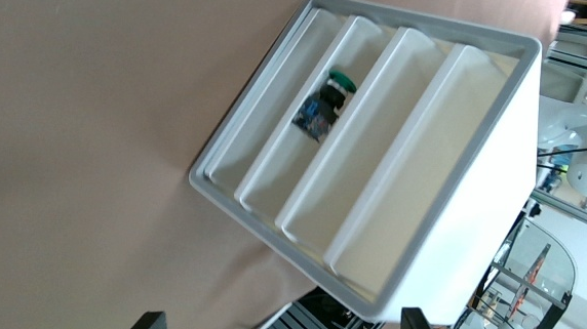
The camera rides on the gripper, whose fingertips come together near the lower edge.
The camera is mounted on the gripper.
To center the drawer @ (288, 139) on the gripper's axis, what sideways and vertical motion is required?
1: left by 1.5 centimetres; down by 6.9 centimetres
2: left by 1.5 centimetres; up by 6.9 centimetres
2: left by 1.5 centimetres; up by 6.9 centimetres

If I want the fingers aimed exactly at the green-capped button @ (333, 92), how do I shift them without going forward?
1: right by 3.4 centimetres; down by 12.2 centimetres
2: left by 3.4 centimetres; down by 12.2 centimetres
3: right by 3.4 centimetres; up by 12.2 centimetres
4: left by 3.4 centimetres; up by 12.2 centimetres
3: right by 3.4 centimetres; up by 12.2 centimetres

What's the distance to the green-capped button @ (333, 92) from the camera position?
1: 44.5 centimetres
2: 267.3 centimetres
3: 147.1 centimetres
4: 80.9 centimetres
1: 44.5 centimetres

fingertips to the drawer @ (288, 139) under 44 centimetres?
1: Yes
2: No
1: Yes

